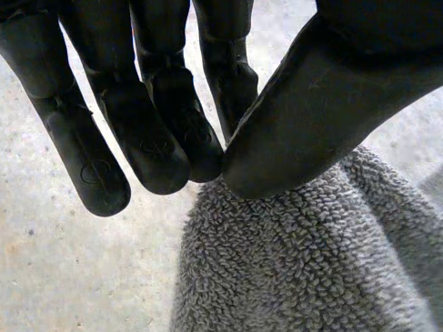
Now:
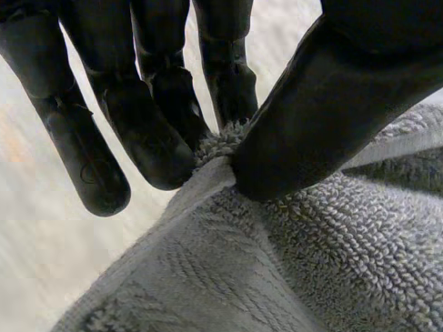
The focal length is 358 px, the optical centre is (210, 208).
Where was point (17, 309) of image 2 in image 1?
out of view
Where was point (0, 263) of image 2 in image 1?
out of view
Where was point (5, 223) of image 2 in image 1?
out of view
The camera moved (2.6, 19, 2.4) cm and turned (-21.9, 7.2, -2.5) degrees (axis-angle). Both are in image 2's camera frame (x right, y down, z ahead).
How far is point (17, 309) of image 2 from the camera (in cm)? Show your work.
Match in image 1: out of view, so can't triangulate
Estimated depth ~ 44.8 cm
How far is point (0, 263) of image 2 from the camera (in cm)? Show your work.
Match in image 1: out of view, so can't triangulate
Estimated depth ~ 44.8 cm
